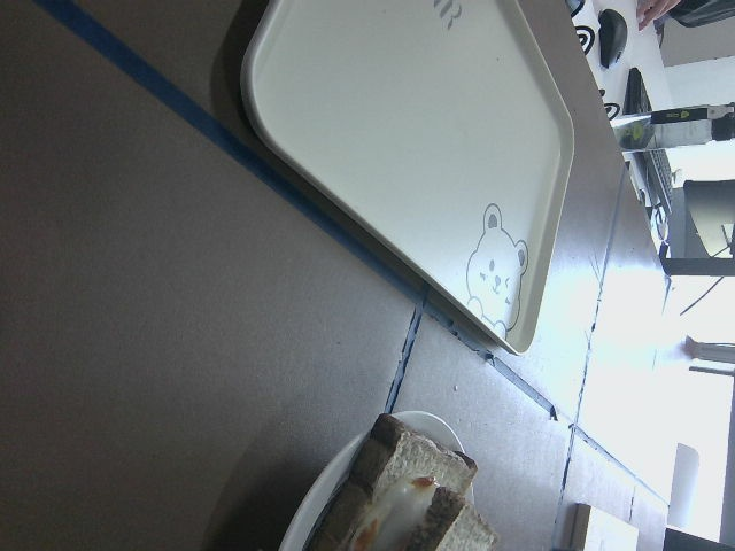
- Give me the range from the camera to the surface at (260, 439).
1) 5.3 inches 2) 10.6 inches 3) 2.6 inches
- 2
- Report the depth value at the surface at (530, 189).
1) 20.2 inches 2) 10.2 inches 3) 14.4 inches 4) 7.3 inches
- 1
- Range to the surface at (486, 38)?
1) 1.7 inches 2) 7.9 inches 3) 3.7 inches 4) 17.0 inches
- 4
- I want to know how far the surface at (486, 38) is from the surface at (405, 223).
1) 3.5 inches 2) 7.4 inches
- 2
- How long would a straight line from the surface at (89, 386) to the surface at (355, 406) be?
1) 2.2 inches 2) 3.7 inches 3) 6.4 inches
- 3
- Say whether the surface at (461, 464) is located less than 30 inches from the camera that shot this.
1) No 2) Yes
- 2
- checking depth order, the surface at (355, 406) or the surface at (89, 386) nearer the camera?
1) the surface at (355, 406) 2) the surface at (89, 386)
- 2
